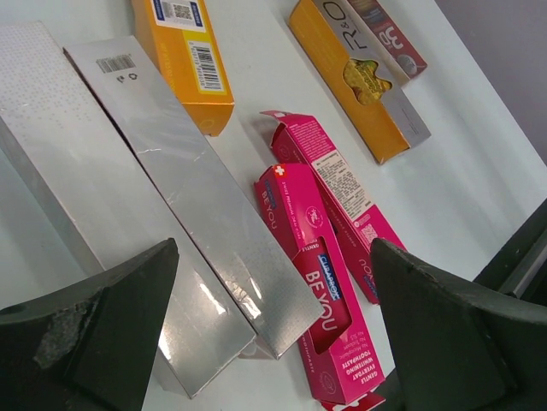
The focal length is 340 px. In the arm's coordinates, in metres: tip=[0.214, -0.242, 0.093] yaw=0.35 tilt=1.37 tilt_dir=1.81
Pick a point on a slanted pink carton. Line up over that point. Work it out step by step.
Slanted pink carton: pixel (337, 350)
Where the gripper would land: (246, 265)
Offset right in the picture ≈ 0.074 m
Offset up in the picture ≈ -0.038 m
Picture right, in the arm's axes = (cos(yaw), sin(yaw)) = (cos(0.35), sin(0.35)) = (0.939, 0.343)
Picture up, in the arm's axes = (-sin(yaw), cos(yaw)) = (-0.343, 0.939)
Move = offset right · picture right + offset up · picture up = 0.074 · (0.939, 0.343) + (-0.038) · (-0.343, 0.939) = (0.083, -0.010) m
New position = tip + move = (0.214, -0.242) + (0.083, -0.010) = (0.297, -0.252) m
Distance to move = √(0.083² + (-0.010)²) = 0.084 m
Lined up before the move (within 0.02 m)? 0.084 ≥ 0.02, so no
